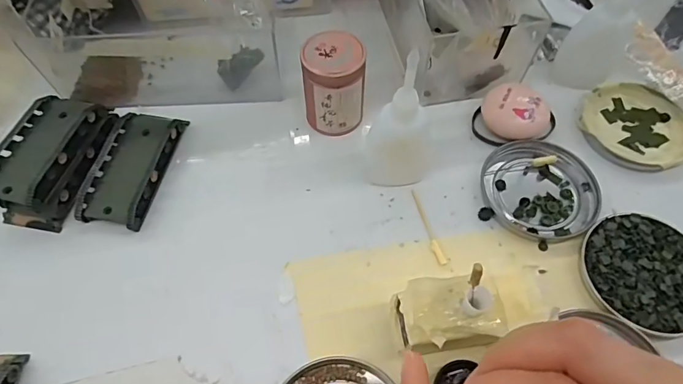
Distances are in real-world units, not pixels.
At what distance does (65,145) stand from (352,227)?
0.664 ft

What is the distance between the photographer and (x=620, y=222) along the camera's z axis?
0.973 ft

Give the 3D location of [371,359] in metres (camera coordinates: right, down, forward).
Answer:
(0.017, 0.098, 0.267)

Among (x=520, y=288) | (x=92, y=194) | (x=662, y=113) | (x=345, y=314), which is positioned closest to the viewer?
(x=520, y=288)

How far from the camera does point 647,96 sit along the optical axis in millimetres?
361

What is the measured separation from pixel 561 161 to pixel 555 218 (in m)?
0.05

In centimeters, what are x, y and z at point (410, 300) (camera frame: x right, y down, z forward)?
(3.7, 5.8, 24.3)

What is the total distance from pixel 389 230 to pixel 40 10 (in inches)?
13.44

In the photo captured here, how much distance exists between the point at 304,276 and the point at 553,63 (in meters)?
0.27

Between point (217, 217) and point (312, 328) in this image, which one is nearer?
point (312, 328)

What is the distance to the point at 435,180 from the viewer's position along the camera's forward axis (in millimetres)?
332

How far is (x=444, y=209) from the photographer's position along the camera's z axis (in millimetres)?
319

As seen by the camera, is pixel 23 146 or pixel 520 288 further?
pixel 23 146

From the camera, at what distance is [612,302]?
27.4 cm

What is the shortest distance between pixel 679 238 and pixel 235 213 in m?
0.30

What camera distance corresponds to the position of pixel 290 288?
0.29 metres

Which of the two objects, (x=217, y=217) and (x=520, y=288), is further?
(x=217, y=217)

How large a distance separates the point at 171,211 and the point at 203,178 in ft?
0.11

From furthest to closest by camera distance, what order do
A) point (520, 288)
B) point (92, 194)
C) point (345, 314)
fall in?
point (92, 194)
point (345, 314)
point (520, 288)

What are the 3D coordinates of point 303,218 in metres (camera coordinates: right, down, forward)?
(-0.026, 0.019, 0.318)

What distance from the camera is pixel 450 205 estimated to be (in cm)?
32.1

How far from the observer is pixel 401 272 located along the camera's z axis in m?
0.29

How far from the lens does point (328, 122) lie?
33.9 centimetres
